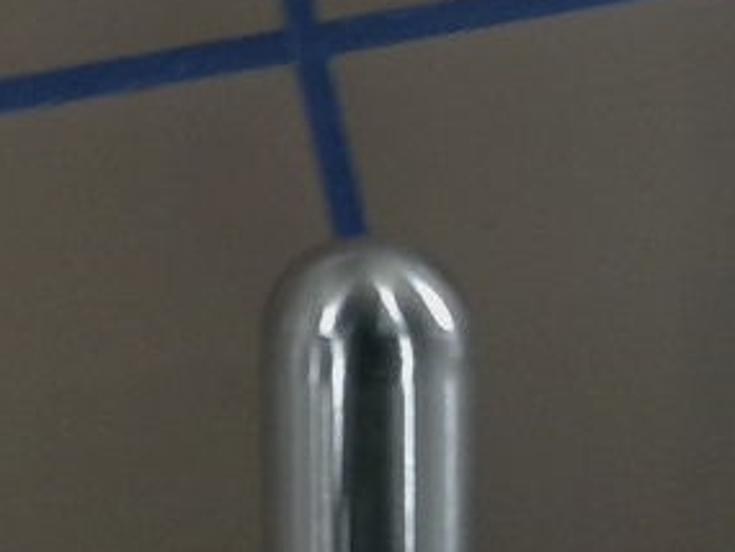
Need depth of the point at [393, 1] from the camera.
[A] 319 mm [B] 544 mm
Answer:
A
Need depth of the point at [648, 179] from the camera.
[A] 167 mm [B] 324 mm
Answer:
B
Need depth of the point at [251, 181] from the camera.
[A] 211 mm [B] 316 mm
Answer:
B
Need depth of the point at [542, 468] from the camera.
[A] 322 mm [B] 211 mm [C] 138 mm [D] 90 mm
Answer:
A
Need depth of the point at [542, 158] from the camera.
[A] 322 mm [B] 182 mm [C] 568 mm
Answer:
A
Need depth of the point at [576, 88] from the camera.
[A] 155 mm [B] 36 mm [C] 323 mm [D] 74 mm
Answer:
C
